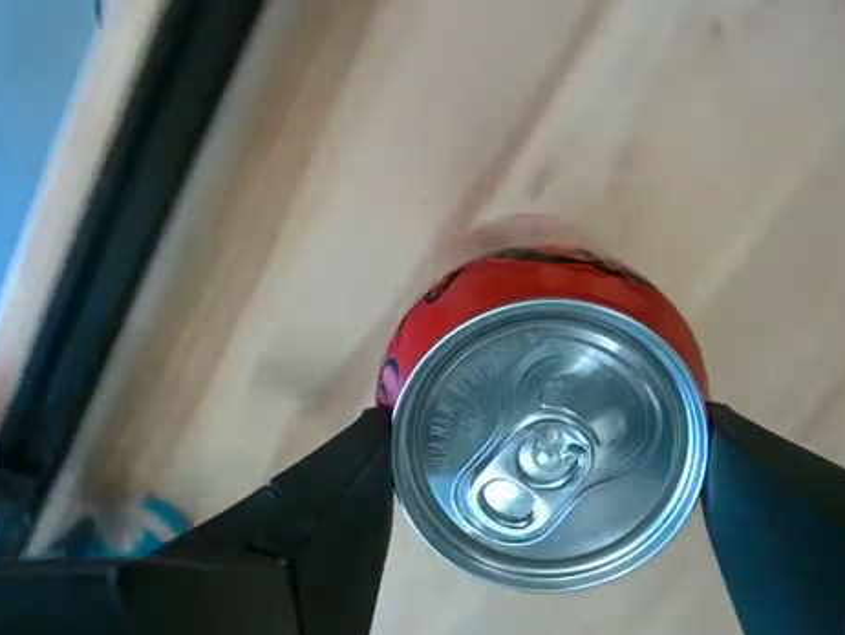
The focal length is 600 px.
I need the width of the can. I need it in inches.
about 2 inches

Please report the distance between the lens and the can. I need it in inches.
about 3 inches

